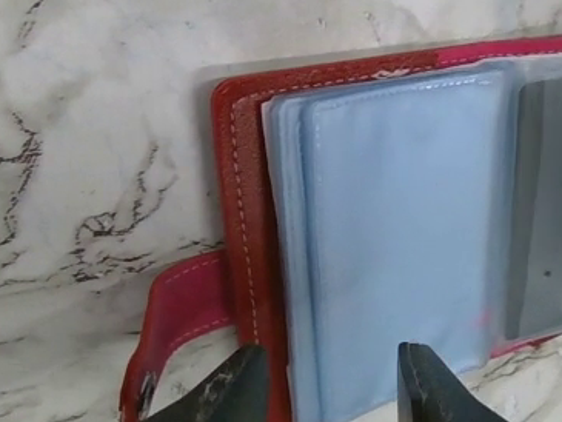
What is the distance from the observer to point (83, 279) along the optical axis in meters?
0.155

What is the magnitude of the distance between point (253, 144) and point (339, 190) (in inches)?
0.92

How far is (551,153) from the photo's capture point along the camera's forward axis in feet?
0.594

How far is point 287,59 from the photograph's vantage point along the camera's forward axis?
0.510 ft

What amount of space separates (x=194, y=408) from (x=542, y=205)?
12.8 centimetres

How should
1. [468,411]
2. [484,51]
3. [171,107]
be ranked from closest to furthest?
[468,411] < [171,107] < [484,51]

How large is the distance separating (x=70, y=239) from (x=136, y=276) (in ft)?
0.057

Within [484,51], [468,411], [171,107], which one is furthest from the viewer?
[484,51]

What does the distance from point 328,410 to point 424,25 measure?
0.105 metres

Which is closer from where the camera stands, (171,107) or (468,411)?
(468,411)

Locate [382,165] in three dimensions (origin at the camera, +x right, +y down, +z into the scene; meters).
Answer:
(0.025, -0.011, 0.162)

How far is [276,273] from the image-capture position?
16.4cm

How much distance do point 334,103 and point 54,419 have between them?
3.97 inches

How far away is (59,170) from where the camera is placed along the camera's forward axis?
0.476 feet

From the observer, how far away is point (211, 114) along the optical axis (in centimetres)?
14.8

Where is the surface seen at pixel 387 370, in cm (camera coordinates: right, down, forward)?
(3.1, 4.6, 18.7)

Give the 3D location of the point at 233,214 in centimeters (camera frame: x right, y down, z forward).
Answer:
(-1.0, 0.1, 15.6)

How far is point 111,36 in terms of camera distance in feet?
0.460

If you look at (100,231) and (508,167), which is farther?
(508,167)

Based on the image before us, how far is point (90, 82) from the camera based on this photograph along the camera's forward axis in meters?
0.141

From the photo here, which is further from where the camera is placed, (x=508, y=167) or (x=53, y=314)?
(x=508, y=167)

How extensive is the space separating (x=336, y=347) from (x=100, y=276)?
0.204 ft

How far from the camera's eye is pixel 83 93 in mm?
142
